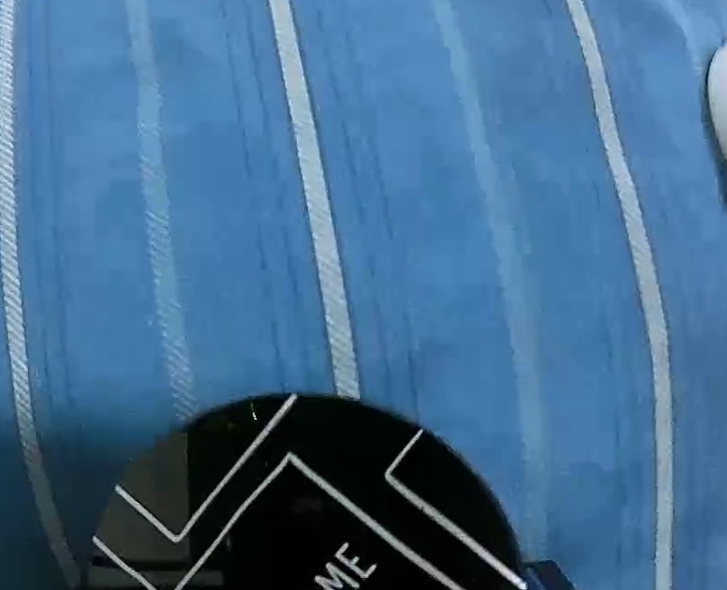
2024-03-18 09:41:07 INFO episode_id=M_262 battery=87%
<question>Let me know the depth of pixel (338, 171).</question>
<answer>Around 92 mm.</answer>
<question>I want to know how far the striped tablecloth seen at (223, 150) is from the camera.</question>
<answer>It's roughly 91 mm from the lens.</answer>
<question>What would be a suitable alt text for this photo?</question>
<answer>A dark, rounded object with white lines and lettering in front of a blue striped cloth.</answer>
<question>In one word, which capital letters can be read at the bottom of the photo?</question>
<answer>ME</answer>
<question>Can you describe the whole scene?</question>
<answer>A blue cloth with pale stripes fills most of the view. At the bottom is a glossy black object with a curved edge, marked with angular white lines and some lettering. Part of a white object shows at the right edge.</answer>
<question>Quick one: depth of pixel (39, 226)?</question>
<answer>The depth is 88 mm.</answer>
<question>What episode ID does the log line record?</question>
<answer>M_262</answer>
